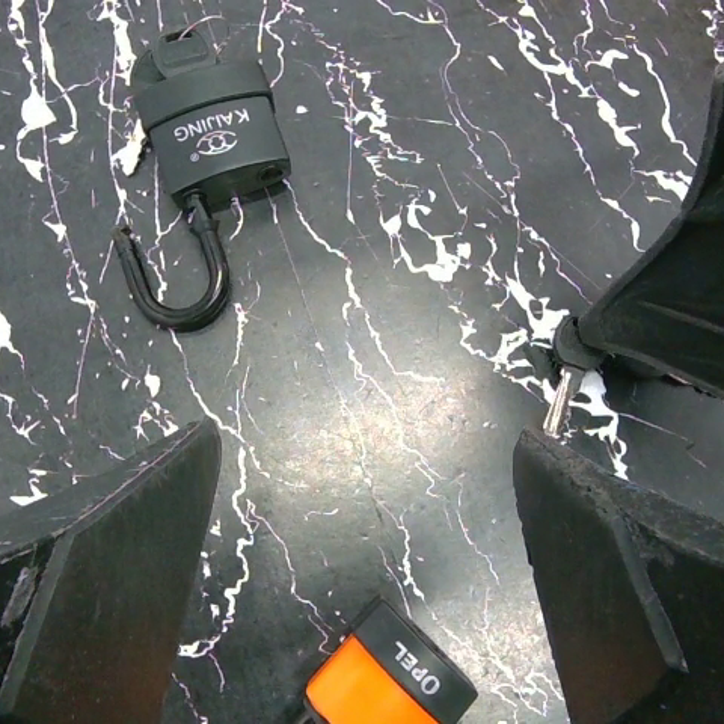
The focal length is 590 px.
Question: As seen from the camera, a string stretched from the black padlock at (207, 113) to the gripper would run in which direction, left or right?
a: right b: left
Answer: a: right

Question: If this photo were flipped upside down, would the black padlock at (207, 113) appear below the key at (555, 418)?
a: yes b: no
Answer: a: yes

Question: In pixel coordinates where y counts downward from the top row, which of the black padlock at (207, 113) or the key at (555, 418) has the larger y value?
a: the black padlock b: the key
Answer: b: the key

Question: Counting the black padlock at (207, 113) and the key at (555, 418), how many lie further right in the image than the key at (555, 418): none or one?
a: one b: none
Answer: b: none

